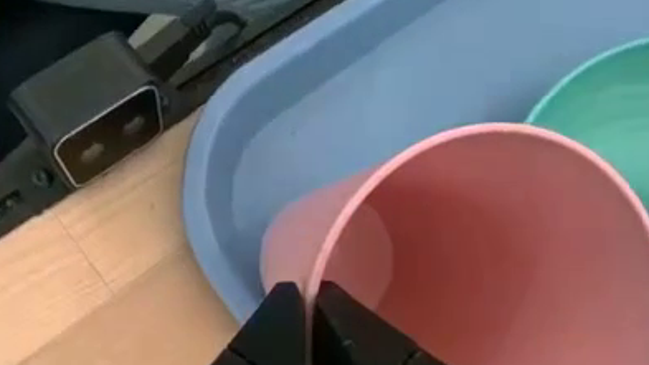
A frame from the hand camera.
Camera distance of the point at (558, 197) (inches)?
About 5.1 inches
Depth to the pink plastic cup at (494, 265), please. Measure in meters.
About 0.153 meters
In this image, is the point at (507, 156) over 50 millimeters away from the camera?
Yep
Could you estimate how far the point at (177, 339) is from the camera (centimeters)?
About 20.7 centimeters
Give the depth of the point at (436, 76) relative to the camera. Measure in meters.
About 0.272 meters
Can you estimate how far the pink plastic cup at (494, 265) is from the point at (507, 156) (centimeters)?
About 4.1 centimeters
